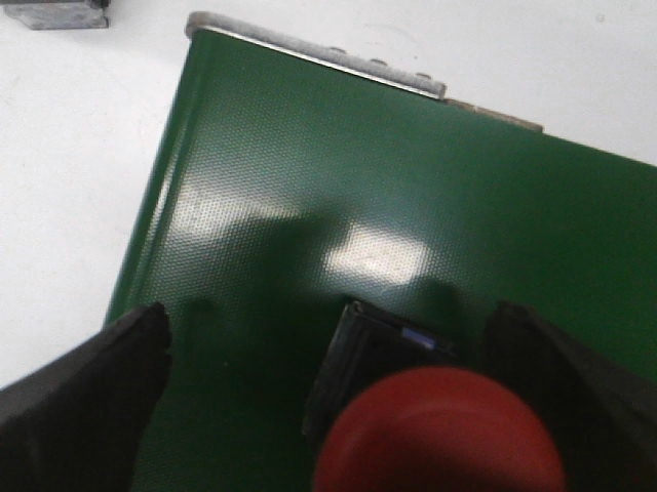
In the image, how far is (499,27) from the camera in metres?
0.228

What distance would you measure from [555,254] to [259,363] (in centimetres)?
9.5

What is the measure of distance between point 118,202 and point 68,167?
2.5 cm

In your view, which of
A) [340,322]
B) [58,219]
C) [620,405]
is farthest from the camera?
[58,219]

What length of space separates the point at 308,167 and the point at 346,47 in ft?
0.314

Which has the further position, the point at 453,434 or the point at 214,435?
the point at 214,435

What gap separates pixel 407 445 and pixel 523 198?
0.323ft

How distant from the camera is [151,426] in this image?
0.478 ft

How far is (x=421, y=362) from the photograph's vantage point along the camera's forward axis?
0.121m

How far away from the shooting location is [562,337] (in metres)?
0.100

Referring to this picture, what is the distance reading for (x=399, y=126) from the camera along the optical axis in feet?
0.500

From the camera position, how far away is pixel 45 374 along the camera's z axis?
84 millimetres

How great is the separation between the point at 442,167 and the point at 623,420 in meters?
0.091

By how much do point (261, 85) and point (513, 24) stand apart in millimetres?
139

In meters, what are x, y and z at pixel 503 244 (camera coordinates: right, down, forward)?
(0.053, 0.006, 0.153)

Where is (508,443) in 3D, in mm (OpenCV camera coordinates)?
(28, 34, 78)

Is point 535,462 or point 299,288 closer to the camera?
point 535,462

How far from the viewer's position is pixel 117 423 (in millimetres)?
97

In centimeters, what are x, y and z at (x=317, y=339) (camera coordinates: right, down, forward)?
(-0.3, 3.5, 14.9)

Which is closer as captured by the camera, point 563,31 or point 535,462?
point 535,462

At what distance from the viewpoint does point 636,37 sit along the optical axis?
232 mm

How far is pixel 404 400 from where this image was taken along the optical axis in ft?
0.266

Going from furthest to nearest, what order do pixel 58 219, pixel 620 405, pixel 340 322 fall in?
pixel 58 219
pixel 340 322
pixel 620 405
